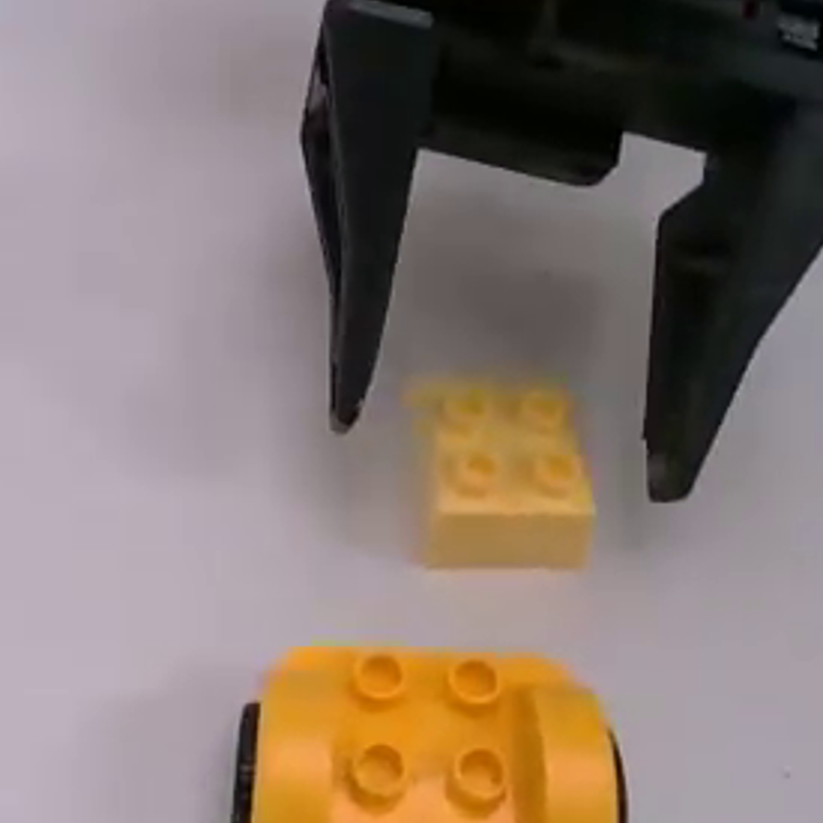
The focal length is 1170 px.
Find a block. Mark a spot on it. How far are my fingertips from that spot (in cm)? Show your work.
Where the fingertips would meet: at (390, 746), depth ≈ 9.5 cm
Block: at (510, 489), depth ≈ 23.4 cm
Ahead = object depth - fingertip depth = 23.4 - 9.5 = 13.9 cm
Right of the fingertips ≈ 2.5 cm
Down from the fingertips ≈ -0.1 cm
Distance = √(ahead² + right² + down²) = √(13.9² + 2.5² + (-0.1)²) = 14.1 cm
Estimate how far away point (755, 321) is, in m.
0.220
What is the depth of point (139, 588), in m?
0.229
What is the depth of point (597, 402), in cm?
27.9
